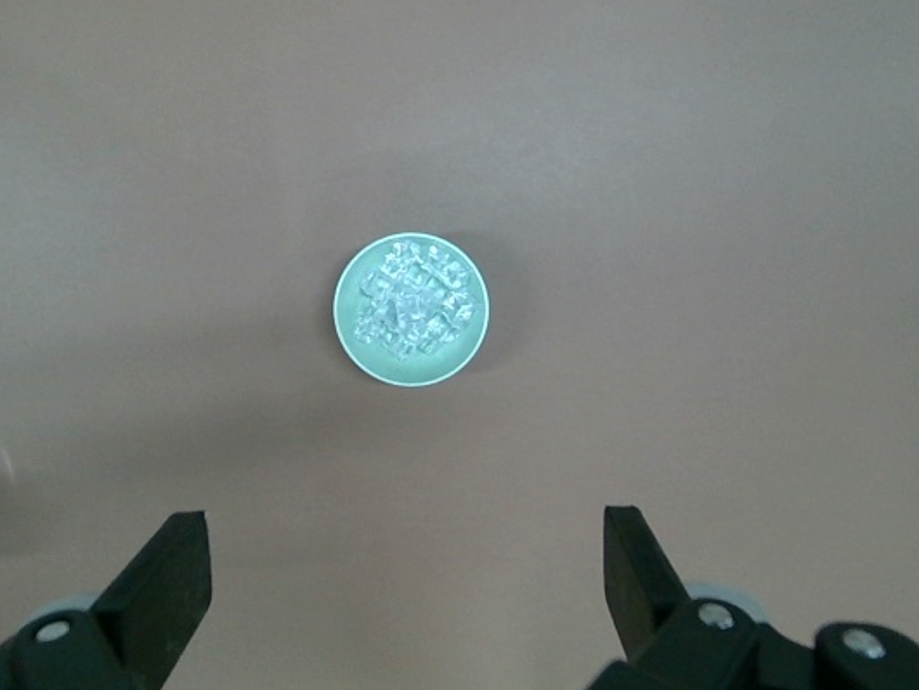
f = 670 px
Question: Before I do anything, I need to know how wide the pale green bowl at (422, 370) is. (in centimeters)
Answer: I'd estimate 14 centimeters.

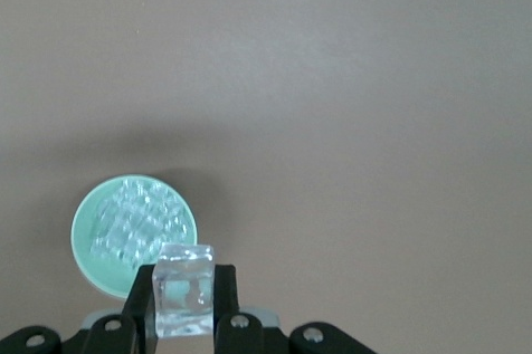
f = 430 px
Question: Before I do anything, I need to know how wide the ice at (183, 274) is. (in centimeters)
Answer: I'd estimate 2 centimeters.

